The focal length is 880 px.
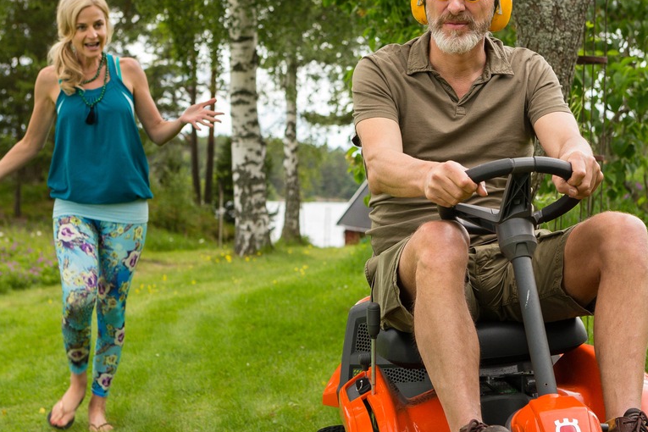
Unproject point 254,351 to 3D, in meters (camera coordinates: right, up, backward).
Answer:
(-0.43, -0.84, -5.44)

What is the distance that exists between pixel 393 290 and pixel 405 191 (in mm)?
267

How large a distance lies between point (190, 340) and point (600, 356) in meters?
4.12

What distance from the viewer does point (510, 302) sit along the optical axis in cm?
221

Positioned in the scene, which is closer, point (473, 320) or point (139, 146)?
point (473, 320)

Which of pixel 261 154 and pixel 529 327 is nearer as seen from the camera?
pixel 529 327

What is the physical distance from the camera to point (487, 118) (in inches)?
103

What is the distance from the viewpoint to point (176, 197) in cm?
1920

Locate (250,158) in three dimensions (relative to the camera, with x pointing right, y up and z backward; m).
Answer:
(-1.00, 0.77, -12.05)

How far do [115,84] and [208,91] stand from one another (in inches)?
760

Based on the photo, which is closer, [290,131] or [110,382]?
[110,382]

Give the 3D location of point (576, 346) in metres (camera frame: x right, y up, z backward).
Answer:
(0.67, -0.35, -2.31)

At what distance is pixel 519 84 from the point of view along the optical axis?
105 inches

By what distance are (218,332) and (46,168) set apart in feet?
55.0

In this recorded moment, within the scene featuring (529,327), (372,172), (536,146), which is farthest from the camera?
(536,146)

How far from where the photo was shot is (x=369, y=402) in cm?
227

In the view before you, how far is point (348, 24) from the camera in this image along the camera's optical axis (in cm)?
1418

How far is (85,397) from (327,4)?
2902 mm

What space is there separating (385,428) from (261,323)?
160 inches

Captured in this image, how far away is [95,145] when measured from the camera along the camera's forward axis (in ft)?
12.7

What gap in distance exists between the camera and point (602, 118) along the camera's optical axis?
15.8 feet

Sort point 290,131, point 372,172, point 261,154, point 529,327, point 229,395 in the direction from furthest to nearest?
point 290,131
point 261,154
point 229,395
point 372,172
point 529,327

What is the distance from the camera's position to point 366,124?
8.35ft
